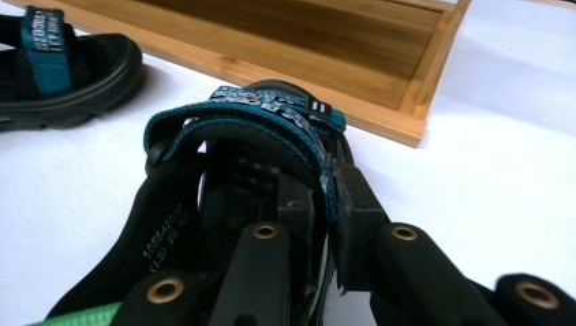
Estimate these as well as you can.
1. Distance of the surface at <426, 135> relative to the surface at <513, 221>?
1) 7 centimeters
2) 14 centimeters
1
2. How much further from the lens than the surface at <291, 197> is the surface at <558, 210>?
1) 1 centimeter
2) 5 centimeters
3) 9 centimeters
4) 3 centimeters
3
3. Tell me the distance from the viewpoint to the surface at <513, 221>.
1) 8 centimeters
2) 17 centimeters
2
